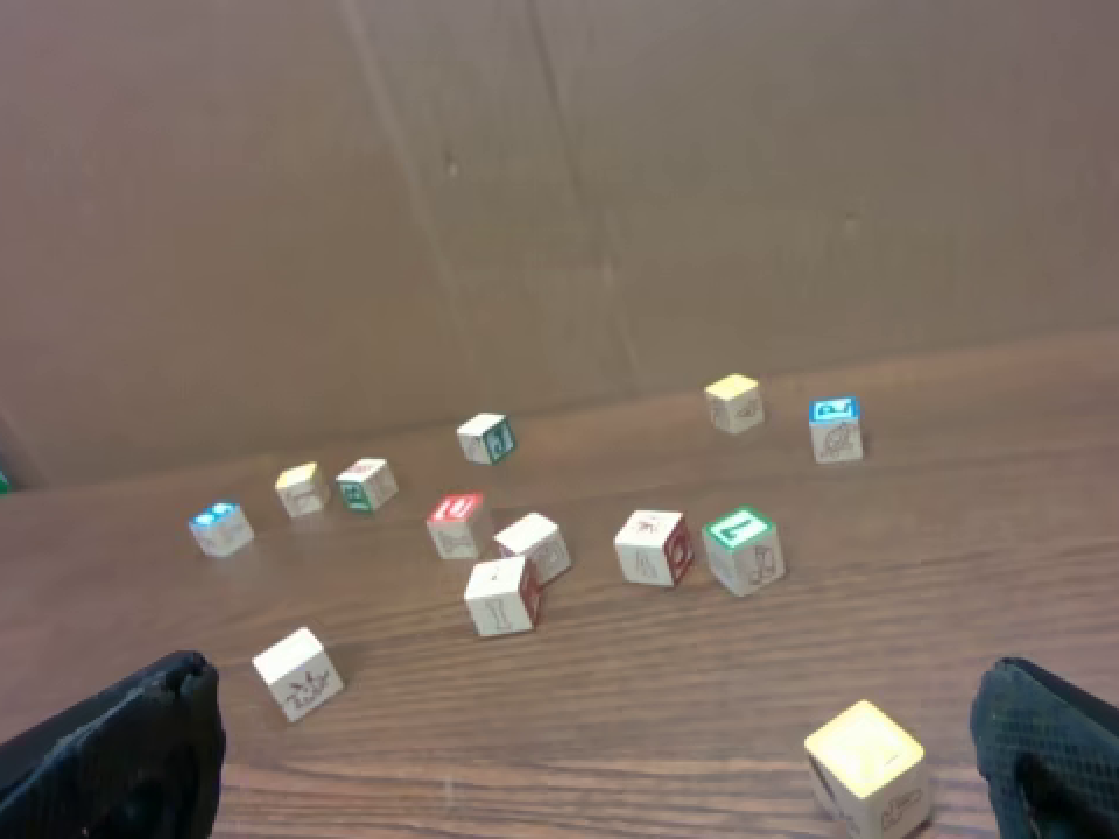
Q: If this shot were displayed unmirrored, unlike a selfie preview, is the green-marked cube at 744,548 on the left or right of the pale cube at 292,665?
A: Right
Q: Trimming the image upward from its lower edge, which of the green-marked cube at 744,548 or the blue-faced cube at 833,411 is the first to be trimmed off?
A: The green-marked cube
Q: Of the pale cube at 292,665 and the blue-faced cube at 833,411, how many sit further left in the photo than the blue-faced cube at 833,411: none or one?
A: One
